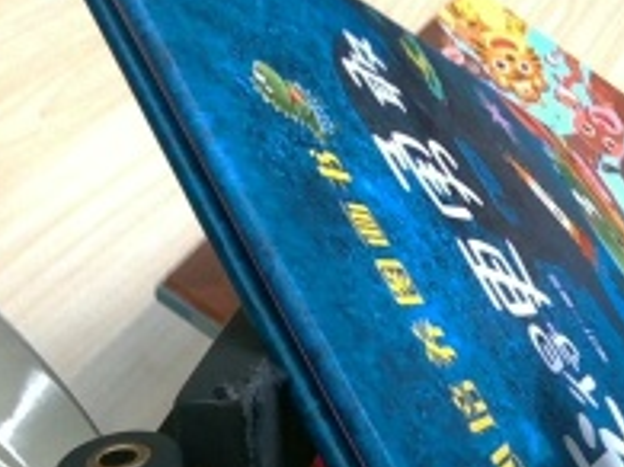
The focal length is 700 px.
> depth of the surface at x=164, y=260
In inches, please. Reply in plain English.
The camera depth at the surface at x=164, y=260 is 13 inches.
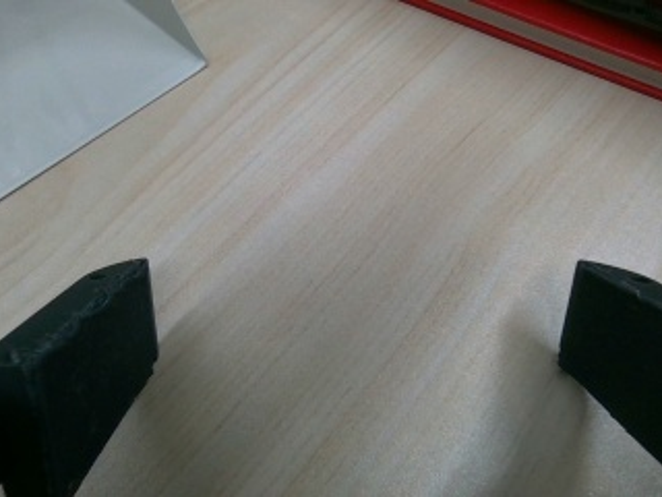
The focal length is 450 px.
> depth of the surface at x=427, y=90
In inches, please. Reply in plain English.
The camera depth at the surface at x=427, y=90 is 5 inches.
